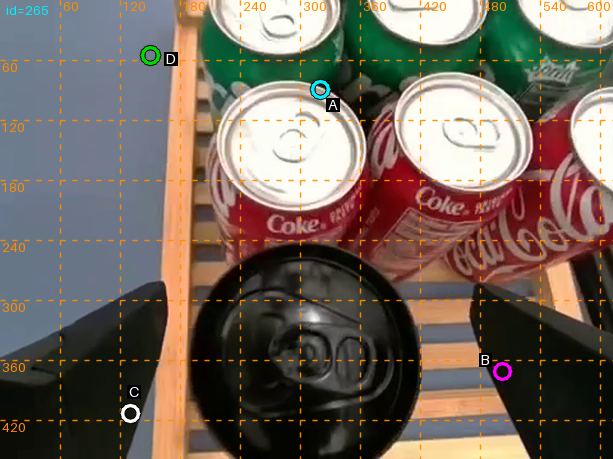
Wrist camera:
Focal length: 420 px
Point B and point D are 31 centimeters apart.
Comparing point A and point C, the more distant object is point A.
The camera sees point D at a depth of 31 centimeters.
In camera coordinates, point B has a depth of 10 centimeters.
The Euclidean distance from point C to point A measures 13 centimeters.
